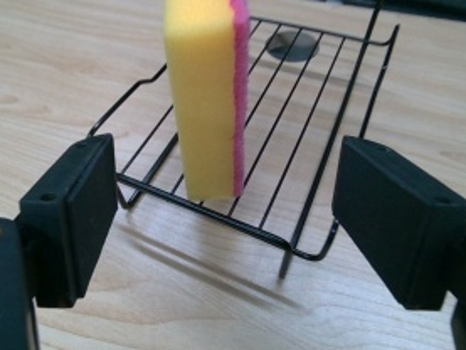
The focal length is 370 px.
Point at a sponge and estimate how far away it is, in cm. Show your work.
Pixel: (206, 0)
Endpoints: (169, 73), (246, 73)
Apparent span = 246 - 169 = 77 px
Actual span ~ 2.9 cm
Distance from the camera = focal length * actual span / apparent span = 370 * 2.9 / 77 = 13.9 cm
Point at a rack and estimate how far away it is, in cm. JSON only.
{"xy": [317, 68], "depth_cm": 32.0}
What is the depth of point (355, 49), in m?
0.330
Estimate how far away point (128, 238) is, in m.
0.231
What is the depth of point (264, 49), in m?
0.341
